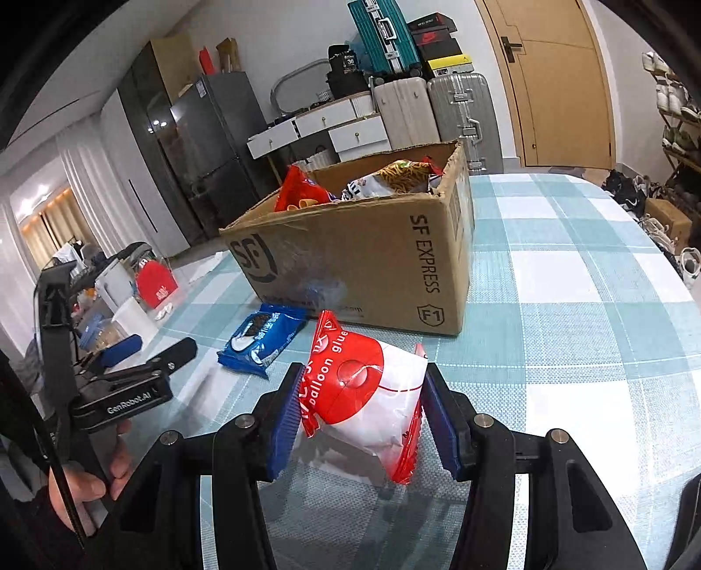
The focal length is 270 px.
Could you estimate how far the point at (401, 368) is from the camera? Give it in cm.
10.7 centimeters
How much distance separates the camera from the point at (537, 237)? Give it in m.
0.232 meters
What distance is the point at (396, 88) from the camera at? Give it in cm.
115.4 centimeters
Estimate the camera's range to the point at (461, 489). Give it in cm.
10.5 centimeters
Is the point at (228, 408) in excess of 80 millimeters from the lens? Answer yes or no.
yes
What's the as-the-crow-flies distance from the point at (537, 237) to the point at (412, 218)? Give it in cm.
19.3 centimeters
